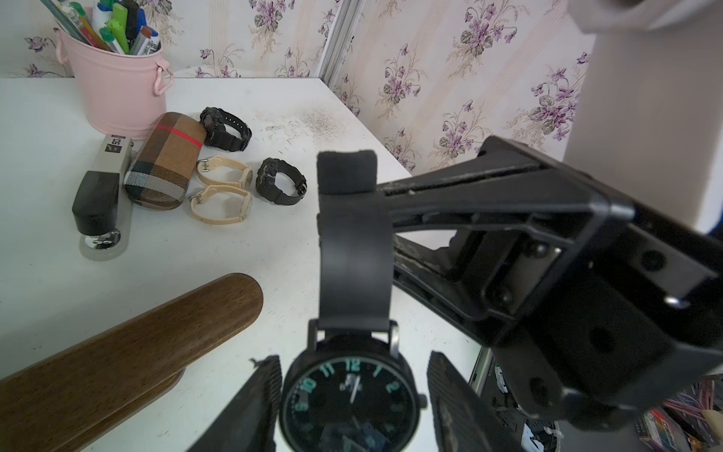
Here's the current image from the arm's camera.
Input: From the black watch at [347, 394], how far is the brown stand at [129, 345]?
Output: ~191 millimetres
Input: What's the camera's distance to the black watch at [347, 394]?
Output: ~72 millimetres
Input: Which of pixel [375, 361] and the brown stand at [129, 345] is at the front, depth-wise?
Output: Pixel [375, 361]
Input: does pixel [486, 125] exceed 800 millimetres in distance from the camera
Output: Nope
